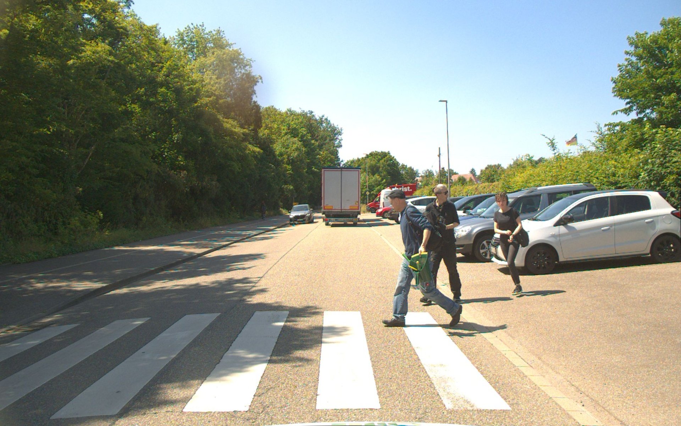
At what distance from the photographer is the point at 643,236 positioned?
37.2 feet

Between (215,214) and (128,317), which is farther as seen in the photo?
(215,214)

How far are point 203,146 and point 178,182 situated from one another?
5.98 meters

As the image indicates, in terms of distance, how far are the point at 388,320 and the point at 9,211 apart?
14.6 m

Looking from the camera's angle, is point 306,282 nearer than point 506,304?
No

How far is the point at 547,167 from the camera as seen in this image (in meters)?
24.7

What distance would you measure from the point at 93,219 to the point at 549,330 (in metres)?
22.6

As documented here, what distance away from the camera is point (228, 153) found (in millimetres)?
47012

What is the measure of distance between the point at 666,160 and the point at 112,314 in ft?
45.1

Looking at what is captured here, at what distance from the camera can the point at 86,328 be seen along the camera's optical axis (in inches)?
321

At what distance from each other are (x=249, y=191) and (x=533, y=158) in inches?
1439

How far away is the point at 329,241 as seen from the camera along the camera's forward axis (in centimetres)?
2259

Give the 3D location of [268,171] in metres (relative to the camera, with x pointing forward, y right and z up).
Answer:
(67.05, -9.07, 4.27)

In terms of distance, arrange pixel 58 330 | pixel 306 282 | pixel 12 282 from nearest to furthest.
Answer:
pixel 58 330, pixel 306 282, pixel 12 282

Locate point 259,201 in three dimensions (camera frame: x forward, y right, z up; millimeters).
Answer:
(70214, -10565, 1001)

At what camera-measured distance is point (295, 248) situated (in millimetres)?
19762

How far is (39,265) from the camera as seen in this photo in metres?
16.4

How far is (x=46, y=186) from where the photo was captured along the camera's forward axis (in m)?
20.5

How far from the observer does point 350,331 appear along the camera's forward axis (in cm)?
713

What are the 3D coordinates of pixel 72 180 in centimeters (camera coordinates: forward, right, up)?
(2492, -1193, 119)

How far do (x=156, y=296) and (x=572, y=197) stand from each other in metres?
8.53

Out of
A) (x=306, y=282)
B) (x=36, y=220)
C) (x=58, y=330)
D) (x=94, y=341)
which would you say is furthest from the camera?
(x=36, y=220)
